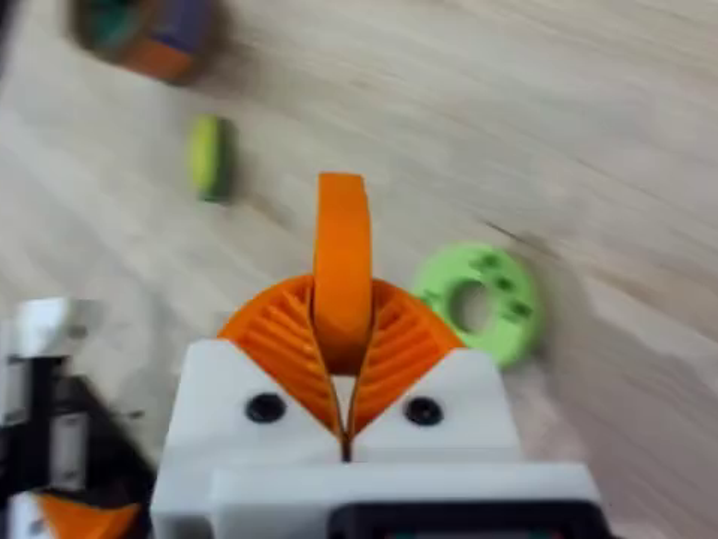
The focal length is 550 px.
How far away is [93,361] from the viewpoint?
24.58 inches

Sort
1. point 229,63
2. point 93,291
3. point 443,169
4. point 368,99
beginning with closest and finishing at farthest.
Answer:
point 443,169 → point 368,99 → point 229,63 → point 93,291

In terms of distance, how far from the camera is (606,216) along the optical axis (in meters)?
0.368

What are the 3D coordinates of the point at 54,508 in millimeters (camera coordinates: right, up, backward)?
(-203, -159, -357)

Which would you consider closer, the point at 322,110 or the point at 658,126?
the point at 658,126

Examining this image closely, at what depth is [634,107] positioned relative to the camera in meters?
0.368

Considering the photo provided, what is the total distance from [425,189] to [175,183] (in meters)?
0.293

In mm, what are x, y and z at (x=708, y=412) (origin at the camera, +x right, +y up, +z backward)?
(201, -82, -327)

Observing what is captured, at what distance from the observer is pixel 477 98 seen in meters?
0.423

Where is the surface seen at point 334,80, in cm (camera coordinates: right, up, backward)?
(-2.3, 17.2, -49.2)

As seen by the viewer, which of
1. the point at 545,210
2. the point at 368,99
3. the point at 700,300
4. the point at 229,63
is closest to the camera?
the point at 700,300

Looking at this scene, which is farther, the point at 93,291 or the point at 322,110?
the point at 93,291

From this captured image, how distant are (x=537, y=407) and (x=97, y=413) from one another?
464mm

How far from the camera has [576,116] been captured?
386 mm

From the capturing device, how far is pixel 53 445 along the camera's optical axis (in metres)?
0.390

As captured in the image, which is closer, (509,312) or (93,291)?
(509,312)

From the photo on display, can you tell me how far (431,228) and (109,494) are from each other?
0.436 meters

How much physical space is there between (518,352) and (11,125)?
0.785 meters

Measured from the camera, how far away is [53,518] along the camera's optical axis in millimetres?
351

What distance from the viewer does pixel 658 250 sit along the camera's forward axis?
1.150 ft

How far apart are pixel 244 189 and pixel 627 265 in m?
0.341

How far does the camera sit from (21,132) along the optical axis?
758mm

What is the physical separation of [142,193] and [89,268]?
0.122 m
